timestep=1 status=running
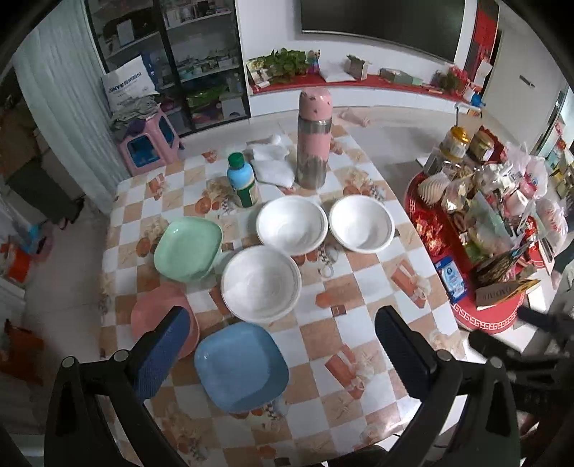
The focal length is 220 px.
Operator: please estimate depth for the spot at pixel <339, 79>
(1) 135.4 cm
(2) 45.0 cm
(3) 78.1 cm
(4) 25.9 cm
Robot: 1
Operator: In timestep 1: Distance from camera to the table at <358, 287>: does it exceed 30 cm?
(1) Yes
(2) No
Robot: 1
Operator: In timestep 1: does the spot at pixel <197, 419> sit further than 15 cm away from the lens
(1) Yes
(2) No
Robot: 1
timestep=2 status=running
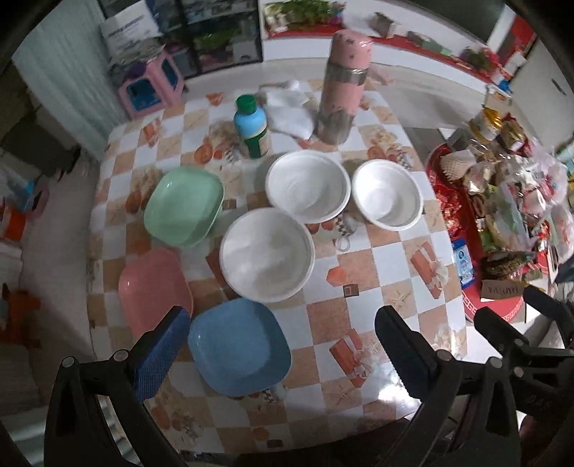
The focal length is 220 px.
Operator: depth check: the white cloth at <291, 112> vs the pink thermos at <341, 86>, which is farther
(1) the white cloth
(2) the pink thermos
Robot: 1
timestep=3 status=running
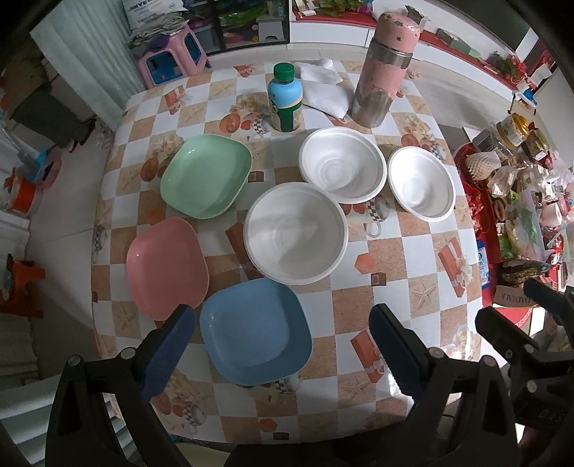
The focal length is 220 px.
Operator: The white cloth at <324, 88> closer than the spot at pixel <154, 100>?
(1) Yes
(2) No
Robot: 1
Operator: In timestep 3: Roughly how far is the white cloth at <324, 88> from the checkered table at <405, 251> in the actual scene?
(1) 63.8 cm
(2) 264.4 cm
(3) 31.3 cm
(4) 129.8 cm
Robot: 3
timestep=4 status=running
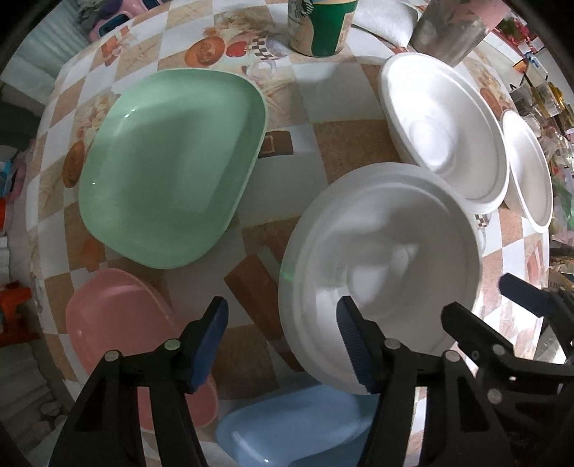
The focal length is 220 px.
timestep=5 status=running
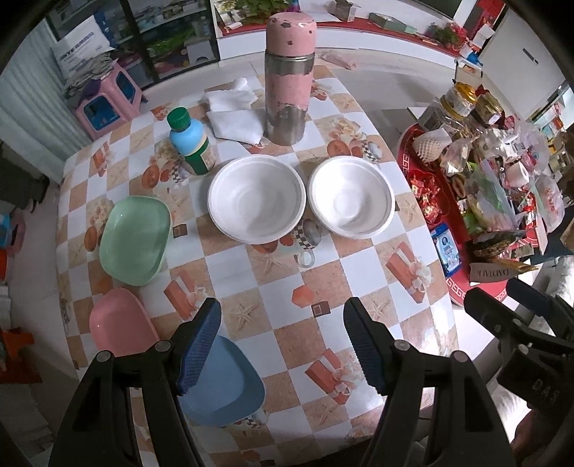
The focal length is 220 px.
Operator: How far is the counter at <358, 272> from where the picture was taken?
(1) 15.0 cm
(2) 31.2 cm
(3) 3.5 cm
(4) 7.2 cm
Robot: 2
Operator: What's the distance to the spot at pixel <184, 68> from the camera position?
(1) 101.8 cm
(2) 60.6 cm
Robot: 1
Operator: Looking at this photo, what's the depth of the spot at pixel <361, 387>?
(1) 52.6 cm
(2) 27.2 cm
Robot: 2
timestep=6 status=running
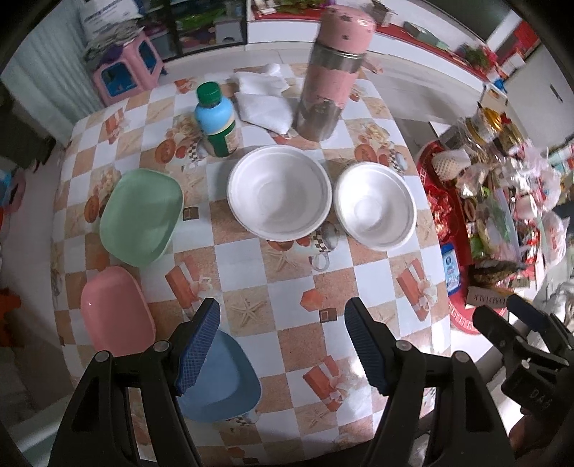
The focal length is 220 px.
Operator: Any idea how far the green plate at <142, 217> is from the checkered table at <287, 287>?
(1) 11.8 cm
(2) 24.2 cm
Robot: 2
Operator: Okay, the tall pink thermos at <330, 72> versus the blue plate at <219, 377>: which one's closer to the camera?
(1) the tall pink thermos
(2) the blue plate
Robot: 1
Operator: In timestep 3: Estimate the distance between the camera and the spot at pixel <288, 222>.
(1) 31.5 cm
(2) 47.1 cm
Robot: 1
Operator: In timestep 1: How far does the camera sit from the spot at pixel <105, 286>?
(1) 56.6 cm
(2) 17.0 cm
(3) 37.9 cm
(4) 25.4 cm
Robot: 3
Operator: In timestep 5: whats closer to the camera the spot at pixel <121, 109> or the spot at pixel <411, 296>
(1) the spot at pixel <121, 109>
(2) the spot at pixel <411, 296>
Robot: 2
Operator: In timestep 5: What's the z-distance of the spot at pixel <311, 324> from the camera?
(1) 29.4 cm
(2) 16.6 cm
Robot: 1
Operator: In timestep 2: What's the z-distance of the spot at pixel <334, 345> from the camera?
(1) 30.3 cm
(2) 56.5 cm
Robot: 1
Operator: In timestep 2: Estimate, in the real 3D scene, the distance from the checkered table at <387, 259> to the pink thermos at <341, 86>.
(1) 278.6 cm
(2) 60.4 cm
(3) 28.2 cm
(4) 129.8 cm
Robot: 3
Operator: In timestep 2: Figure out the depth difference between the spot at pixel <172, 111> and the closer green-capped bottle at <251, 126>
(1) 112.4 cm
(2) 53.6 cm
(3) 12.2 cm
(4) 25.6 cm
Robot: 3
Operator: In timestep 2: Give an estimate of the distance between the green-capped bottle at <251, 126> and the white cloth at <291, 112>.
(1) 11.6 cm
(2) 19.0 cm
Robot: 1
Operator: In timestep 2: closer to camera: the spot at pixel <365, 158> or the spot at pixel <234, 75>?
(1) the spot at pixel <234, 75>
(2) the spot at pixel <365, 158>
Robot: 2
